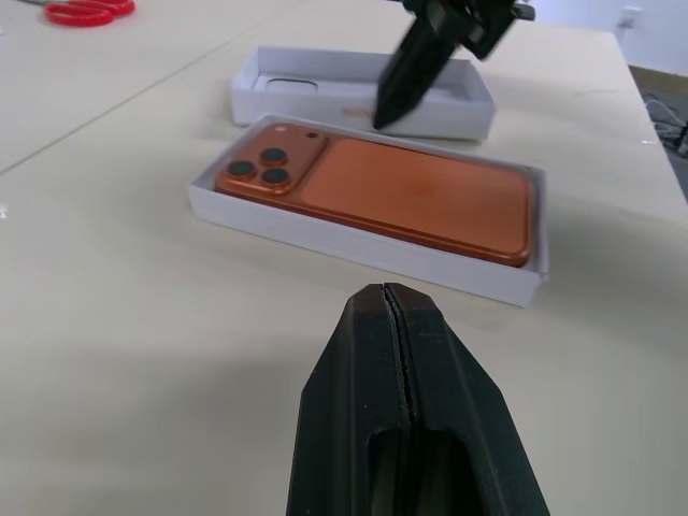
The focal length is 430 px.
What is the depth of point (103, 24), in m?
0.452
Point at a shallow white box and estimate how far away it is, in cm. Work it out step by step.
Pixel: (355, 248)
Edges: (217, 159), (547, 242)
Size in pixels = √((547 - 217)² + (242 - 159)²) = 340 px
True size ≈ 17.5 cm
Depth = focal length × true size / size in pixels = 430 × 17.5 / 340 = 22.1 cm
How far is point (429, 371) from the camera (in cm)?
6.5
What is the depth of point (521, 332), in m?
0.186
